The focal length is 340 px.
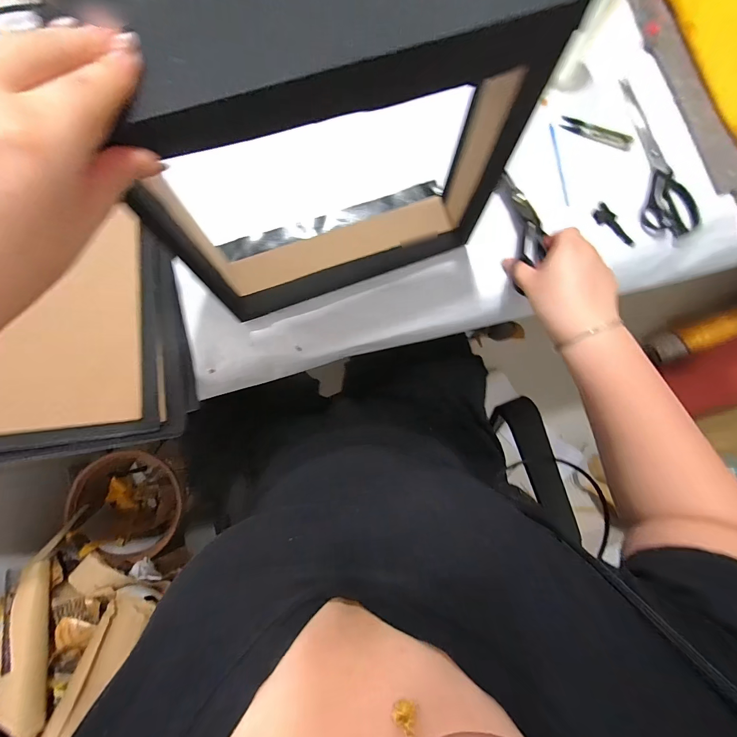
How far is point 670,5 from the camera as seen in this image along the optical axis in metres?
0.487

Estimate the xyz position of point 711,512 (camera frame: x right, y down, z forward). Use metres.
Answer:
(0.294, 0.124, 0.292)

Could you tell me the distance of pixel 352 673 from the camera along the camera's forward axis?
7.11 inches

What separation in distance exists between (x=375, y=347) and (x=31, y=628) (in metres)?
0.762

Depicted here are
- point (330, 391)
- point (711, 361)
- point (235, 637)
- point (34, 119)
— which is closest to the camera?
point (34, 119)

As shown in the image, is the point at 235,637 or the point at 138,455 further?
the point at 138,455

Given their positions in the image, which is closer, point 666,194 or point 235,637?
point 235,637

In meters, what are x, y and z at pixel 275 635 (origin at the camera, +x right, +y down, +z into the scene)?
(-0.054, 0.156, 0.200)

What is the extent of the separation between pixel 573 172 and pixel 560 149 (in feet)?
0.123

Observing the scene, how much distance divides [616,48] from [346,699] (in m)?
0.781

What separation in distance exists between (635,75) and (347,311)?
0.537 metres

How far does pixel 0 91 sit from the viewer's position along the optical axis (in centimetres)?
12.0

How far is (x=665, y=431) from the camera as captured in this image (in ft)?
1.051

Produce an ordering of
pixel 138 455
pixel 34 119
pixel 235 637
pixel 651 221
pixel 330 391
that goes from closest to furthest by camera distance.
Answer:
pixel 34 119 → pixel 235 637 → pixel 651 221 → pixel 330 391 → pixel 138 455

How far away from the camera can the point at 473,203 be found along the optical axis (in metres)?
0.374

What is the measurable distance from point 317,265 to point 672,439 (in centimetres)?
41.9

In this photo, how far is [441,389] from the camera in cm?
54.8

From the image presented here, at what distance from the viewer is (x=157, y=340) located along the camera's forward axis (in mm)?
395

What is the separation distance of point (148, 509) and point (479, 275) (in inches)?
37.89

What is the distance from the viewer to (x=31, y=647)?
0.573m

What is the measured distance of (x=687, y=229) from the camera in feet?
1.489

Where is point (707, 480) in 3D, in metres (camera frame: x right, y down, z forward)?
(0.300, 0.099, 0.302)

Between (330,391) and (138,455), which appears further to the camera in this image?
(138,455)
